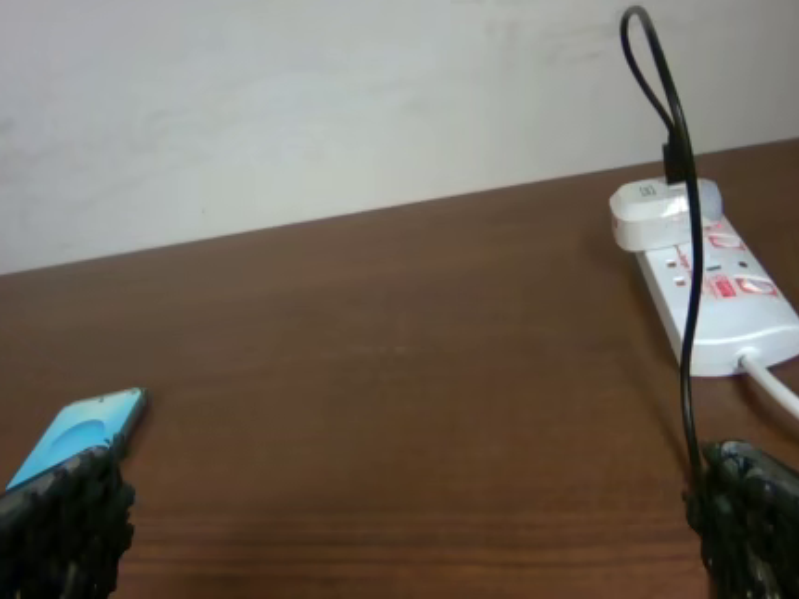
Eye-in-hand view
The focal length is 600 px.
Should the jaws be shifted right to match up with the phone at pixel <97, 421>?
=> No.
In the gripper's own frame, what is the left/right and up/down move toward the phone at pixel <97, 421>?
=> Left: 8.8 inches and down: 7.9 inches.
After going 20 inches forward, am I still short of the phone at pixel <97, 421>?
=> No.
